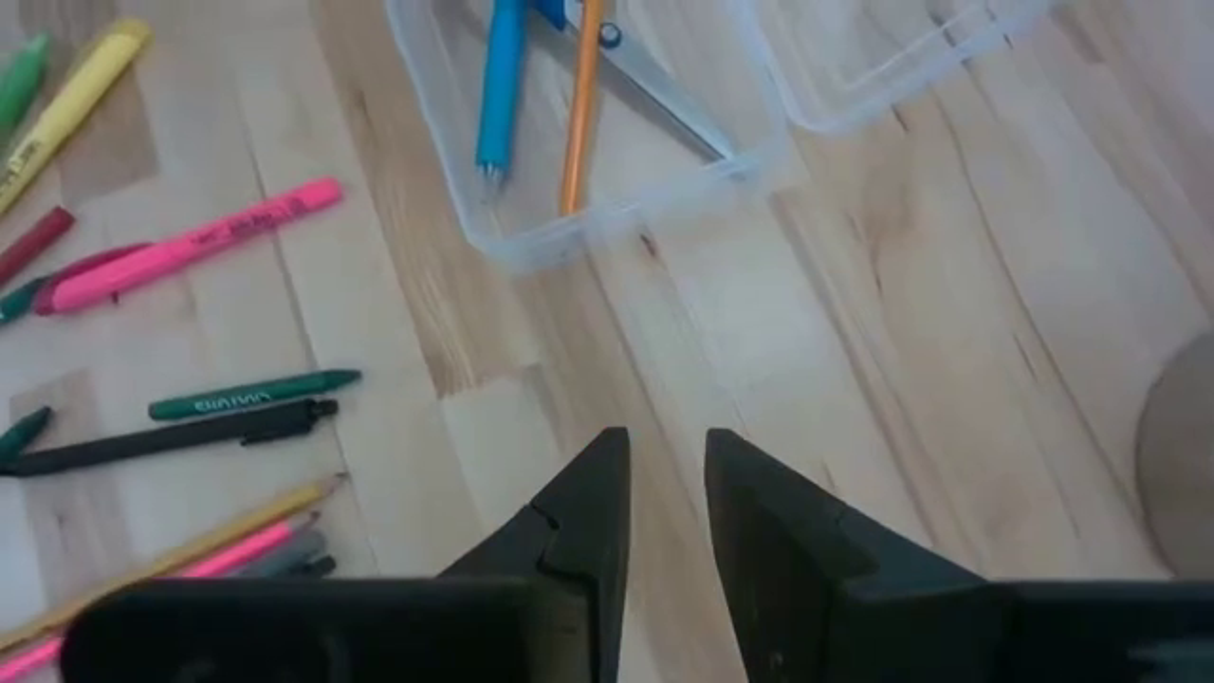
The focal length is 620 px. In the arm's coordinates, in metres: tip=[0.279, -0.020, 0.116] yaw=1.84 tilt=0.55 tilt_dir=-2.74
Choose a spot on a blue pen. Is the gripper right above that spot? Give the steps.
Blue pen: at (507, 31)
Spot straight below the gripper: (664, 458)
Error right in the image ≈ -0.065 m
Error up in the image ≈ 0.179 m
Image right, in the arm's axes = (cos(yaw), sin(yaw)) = (cos(1.84), sin(1.84)) = (-0.266, 0.964)
Image up, in the arm's axes = (-sin(yaw), cos(yaw)) = (-0.964, -0.266)
Move = error right * image right + error up * image up = -0.065 * (-0.266, 0.964) + 0.179 * (-0.964, -0.266) = (-0.155, -0.110) m
New position = tip + move = (0.279, -0.020) + (-0.155, -0.110) = (0.124, -0.130) m
Distance to move = sqrt((-0.155)^2 + (-0.110)^2) = 0.190 m
Lined up (within 0.02 m)? 0.190 >= 0.02, so no
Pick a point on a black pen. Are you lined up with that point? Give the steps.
Black pen: at (275, 424)
Spot straight below the gripper: (664, 458)
Error right in the image ≈ -0.155 m
Error up in the image ≈ 0.013 m
Image right, in the arm's axes = (cos(yaw), sin(yaw)) = (cos(1.84), sin(1.84)) = (-0.266, 0.964)
Image up, in the arm's axes = (-sin(yaw), cos(yaw)) = (-0.964, -0.266)
Move = error right * image right + error up * image up = -0.155 * (-0.266, 0.964) + 0.013 * (-0.964, -0.266) = (0.029, -0.153) m
New position = tip + move = (0.279, -0.020) + (0.029, -0.153) = (0.308, -0.173) m
Distance to move = sqrt(0.029^2 + (-0.153)^2) = 0.156 m
Lined up (within 0.02 m)? 0.156 >= 0.02, so no
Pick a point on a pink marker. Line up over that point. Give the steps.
Pink marker: at (165, 257)
Spot straight below the gripper: (664, 458)
Error right in the image ≈ -0.211 m
Error up in the image ≈ 0.084 m
Image right, in the arm's axes = (cos(yaw), sin(yaw)) = (cos(1.84), sin(1.84)) = (-0.266, 0.964)
Image up, in the arm's axes = (-sin(yaw), cos(yaw)) = (-0.964, -0.266)
Move = error right * image right + error up * image up = -0.211 * (-0.266, 0.964) + 0.084 * (-0.964, -0.266) = (-0.025, -0.226) m
New position = tip + move = (0.279, -0.020) + (-0.025, -0.226) = (0.254, -0.246) m
Distance to move = sqrt((-0.025)^2 + (-0.226)^2) = 0.227 m
Lined up before moving (within 0.02 m)? 0.227 >= 0.02, so no
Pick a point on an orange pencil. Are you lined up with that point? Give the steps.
Orange pencil: at (583, 110)
Spot straight below the gripper: (664, 458)
Error right in the image ≈ -0.032 m
Error up in the image ≈ 0.144 m
Image right, in the arm's axes = (cos(yaw), sin(yaw)) = (cos(1.84), sin(1.84)) = (-0.266, 0.964)
Image up, in the arm's axes = (-sin(yaw), cos(yaw)) = (-0.964, -0.266)
Move = error right * image right + error up * image up = -0.032 * (-0.266, 0.964) + 0.144 * (-0.964, -0.266) = (-0.130, -0.069) m
New position = tip + move = (0.279, -0.020) + (-0.130, -0.069) = (0.149, -0.089) m
Distance to move = sqrt((-0.130)^2 + (-0.069)^2) = 0.147 m
Lined up (within 0.02 m)? 0.147 >= 0.02, so no
